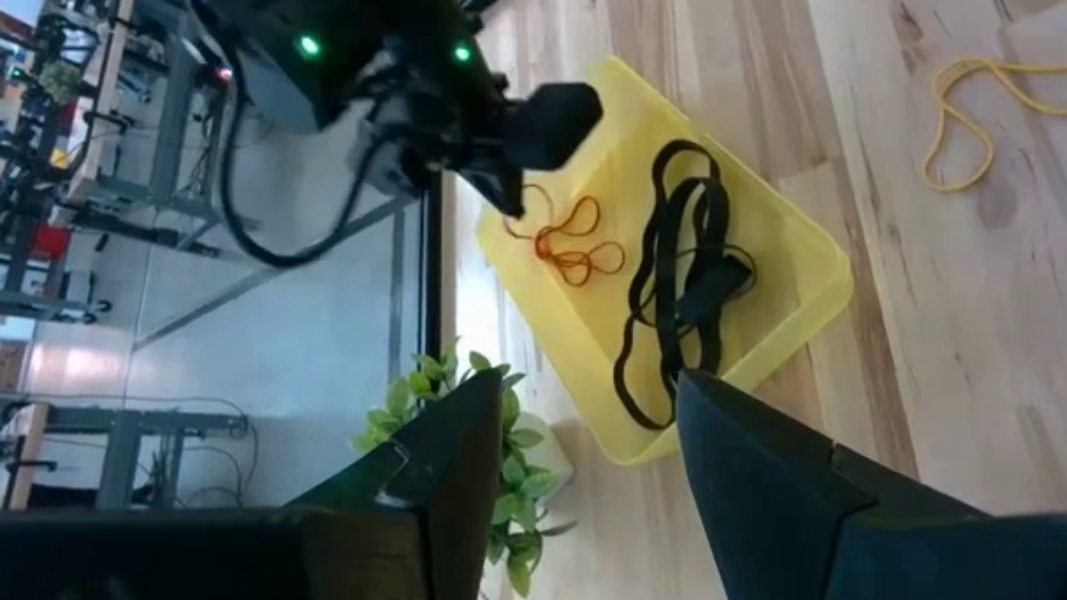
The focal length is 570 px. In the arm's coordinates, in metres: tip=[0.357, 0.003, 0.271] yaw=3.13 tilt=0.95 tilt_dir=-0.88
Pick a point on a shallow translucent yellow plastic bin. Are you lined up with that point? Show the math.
Shallow translucent yellow plastic bin: pixel (637, 127)
Going straight down, the gripper lands at: (918, 458)
Error right in the image ≈ -0.153 m
Error up in the image ≈ 0.274 m
Image right, in the arm's axes = (cos(yaw), sin(yaw)) = (cos(3.13), sin(3.13)) = (-1.000, 0.012)
Image up, in the arm's axes = (-sin(yaw), cos(yaw)) = (-0.012, -1.000)
Move = error right × image right + error up × image up = -0.153 × (-1.000, 0.012) + 0.274 × (-0.012, -1.000) = (0.150, -0.276) m
Target = tip + move = (0.357, 0.003) + (0.150, -0.276) = (0.507, -0.273) m
Length of the move = √(0.150² + (-0.276)²) = 0.314 m
Lined up (within 0.02 m)? 0.314 ≥ 0.02, so no
